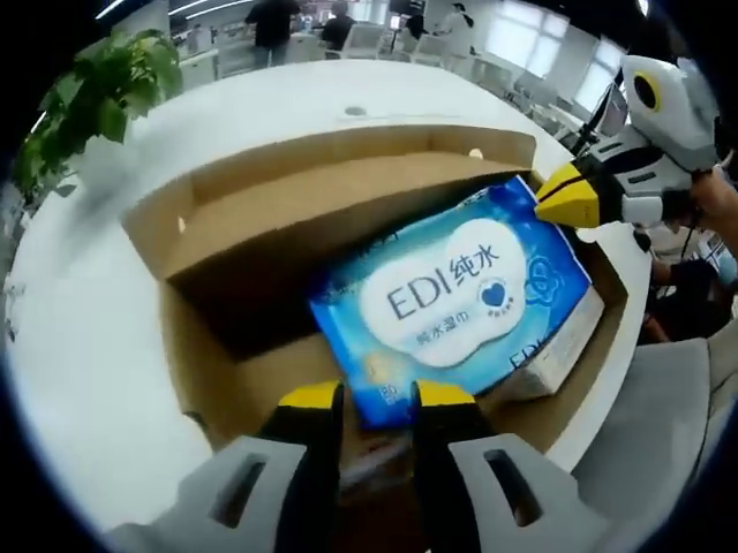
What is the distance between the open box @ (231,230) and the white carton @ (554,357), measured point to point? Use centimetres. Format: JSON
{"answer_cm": 20.2}

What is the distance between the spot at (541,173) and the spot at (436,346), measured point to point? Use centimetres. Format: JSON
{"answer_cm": 45.2}

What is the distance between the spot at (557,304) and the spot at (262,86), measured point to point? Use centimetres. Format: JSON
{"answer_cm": 71.5}

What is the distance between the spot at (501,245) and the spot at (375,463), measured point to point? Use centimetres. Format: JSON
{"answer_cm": 15.9}

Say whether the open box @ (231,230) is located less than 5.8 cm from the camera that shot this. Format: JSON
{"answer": false}

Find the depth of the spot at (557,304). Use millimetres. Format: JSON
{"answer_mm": 126}

